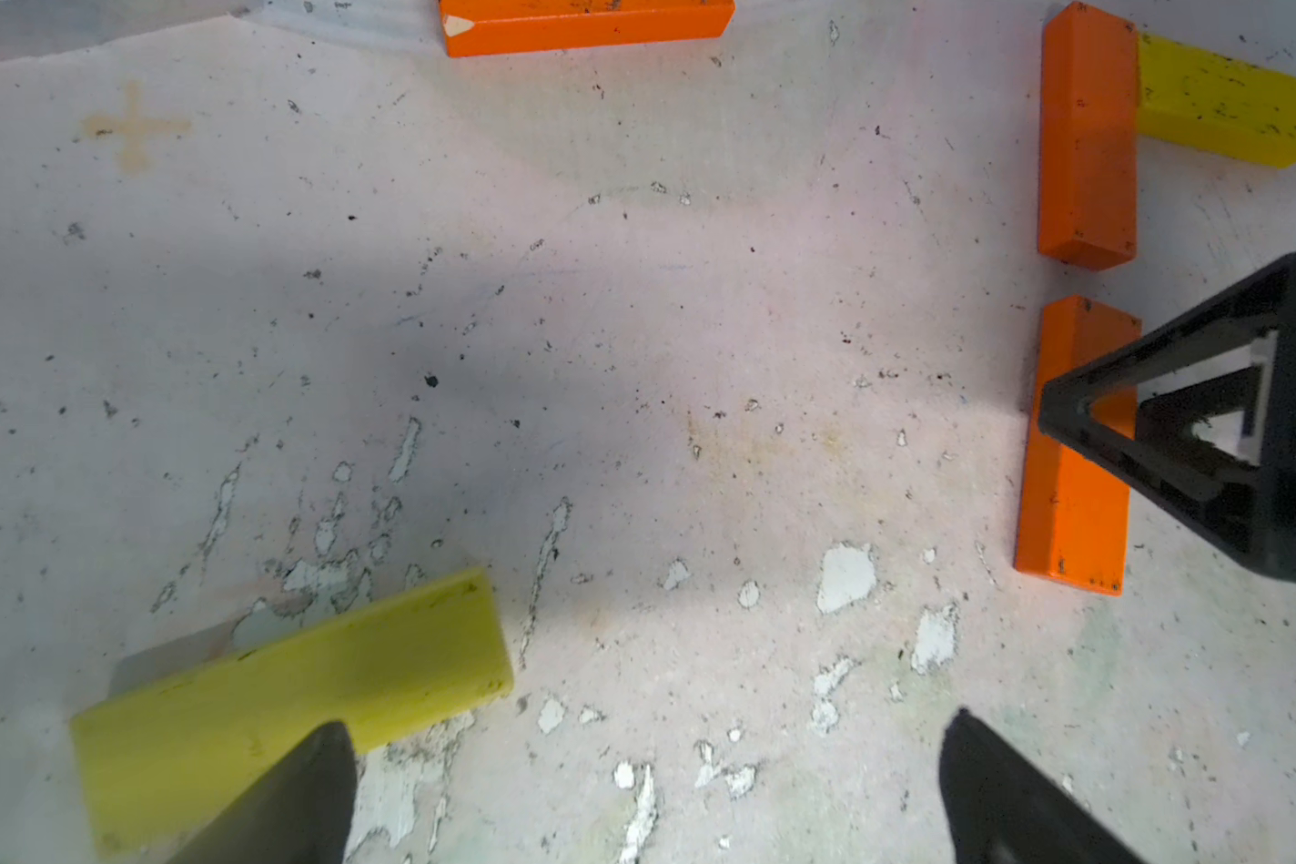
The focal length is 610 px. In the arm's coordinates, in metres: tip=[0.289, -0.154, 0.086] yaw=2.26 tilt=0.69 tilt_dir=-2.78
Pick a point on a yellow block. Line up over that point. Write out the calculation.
Yellow block: pixel (407, 660)
Going straight down, the gripper lands at: (574, 631)
Offset right in the picture ≈ -0.040 m
Offset up in the picture ≈ -0.002 m
Picture right, in the arm's axes = (cos(yaw), sin(yaw)) = (cos(2.26), sin(2.26)) = (-0.636, 0.772)
Picture up, in the arm's axes = (-sin(yaw), cos(yaw)) = (-0.772, -0.636)
Move = offset right × picture right + offset up × picture up = -0.040 × (-0.636, 0.772) + (-0.002) × (-0.772, -0.636) = (0.027, -0.030) m
New position = tip + move = (0.289, -0.154) + (0.027, -0.030) = (0.316, -0.184) m
Length of the move = √(0.027² + (-0.030)²) = 0.040 m
Already lined up (within 0.02 m)? 0.040 ≥ 0.02, so no
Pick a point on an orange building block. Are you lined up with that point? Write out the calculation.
Orange building block: pixel (1087, 232)
Going straight down, the gripper lands at: (574, 631)
Offset right in the picture ≈ 0.170 m
Offset up in the picture ≈ 0.117 m
Picture right, in the arm's axes = (cos(yaw), sin(yaw)) = (cos(2.26), sin(2.26)) = (-0.636, 0.772)
Picture up, in the arm's axes = (-sin(yaw), cos(yaw)) = (-0.772, -0.636)
Move = offset right × picture right + offset up × picture up = 0.170 × (-0.636, 0.772) + 0.117 × (-0.772, -0.636) = (-0.198, 0.057) m
New position = tip + move = (0.289, -0.154) + (-0.198, 0.057) = (0.091, -0.097) m
Length of the move = √((-0.198)² + 0.057²) = 0.206 m
Lined up (within 0.02 m)? 0.206 ≥ 0.02, so no
